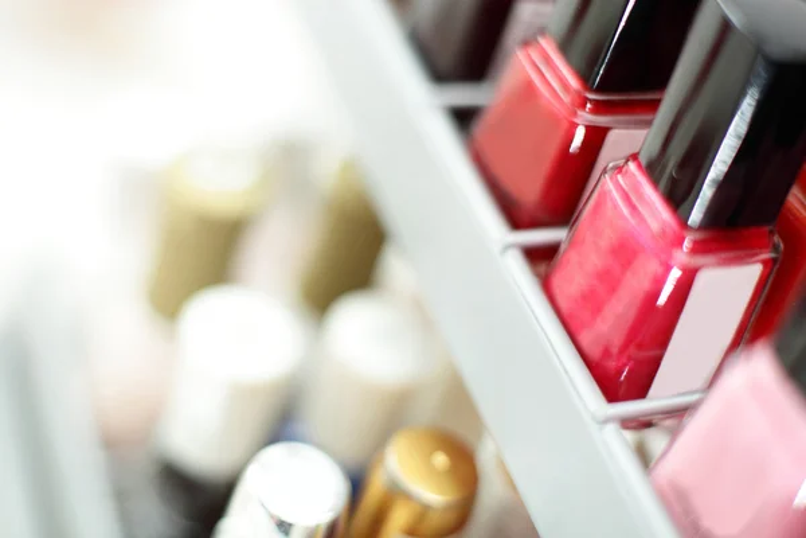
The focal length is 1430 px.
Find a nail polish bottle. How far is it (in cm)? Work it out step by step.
Pixel: (173, 279)
Edges: (104, 440), (235, 149)
Apparent size = √((235 - 104)² + (440 - 149)²) = 319 px
Real size ≈ 6.2 cm
Distance = focal length · real size / apparent size = 1430 · 6.2 / 319 = 27.8 cm
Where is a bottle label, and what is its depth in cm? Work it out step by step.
Pixel: (705, 327)
Edges: (666, 396), (740, 265)
Apparent size = √((740 - 666)² + (396 - 265)²) = 150 px
Real size ≈ 2.0 cm
Distance = focal length · real size / apparent size = 1430 · 2.0 / 150 = 19.1 cm
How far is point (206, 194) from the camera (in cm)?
27.5
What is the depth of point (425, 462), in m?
0.23
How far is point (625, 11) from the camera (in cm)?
19.8
